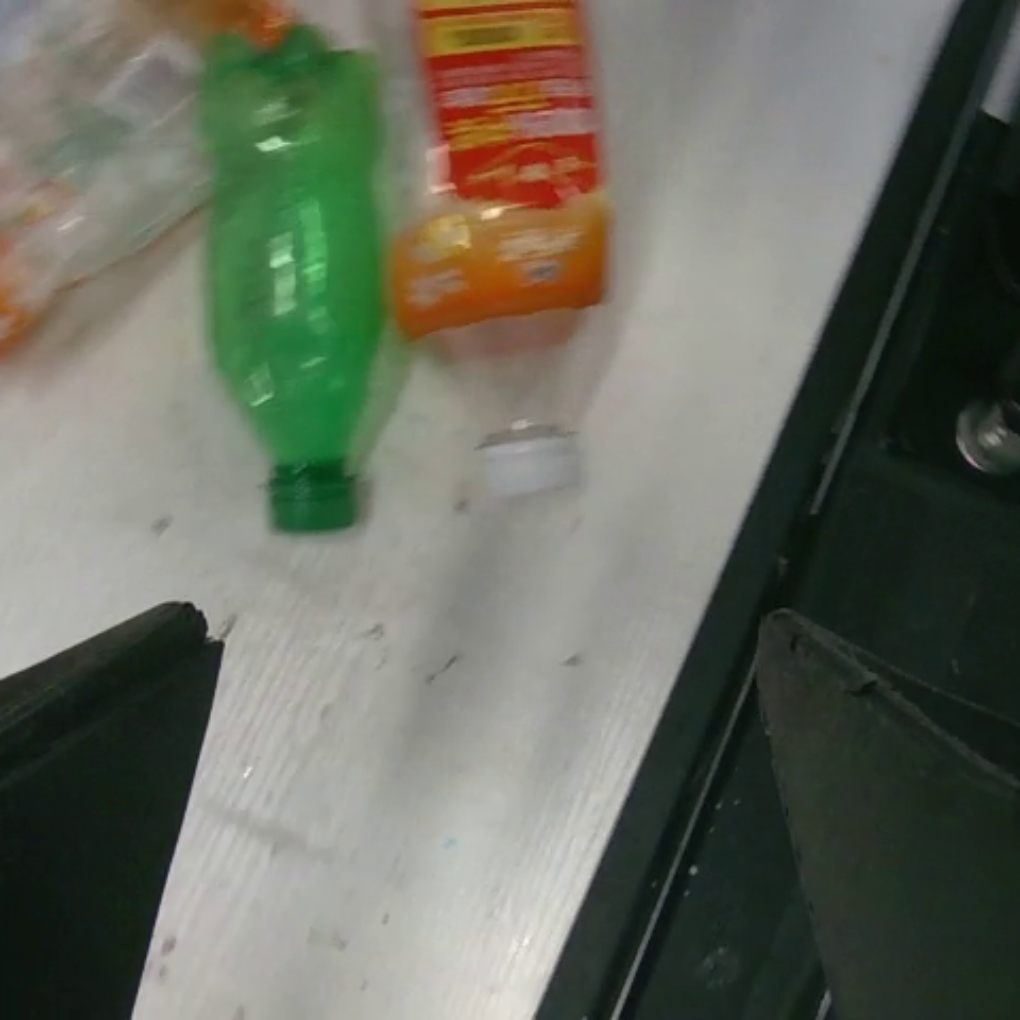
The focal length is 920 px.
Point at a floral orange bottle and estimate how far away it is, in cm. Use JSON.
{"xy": [500, 249], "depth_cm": 24.6}
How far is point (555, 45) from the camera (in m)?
0.244
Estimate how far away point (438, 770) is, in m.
0.328
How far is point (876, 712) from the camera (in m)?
0.099
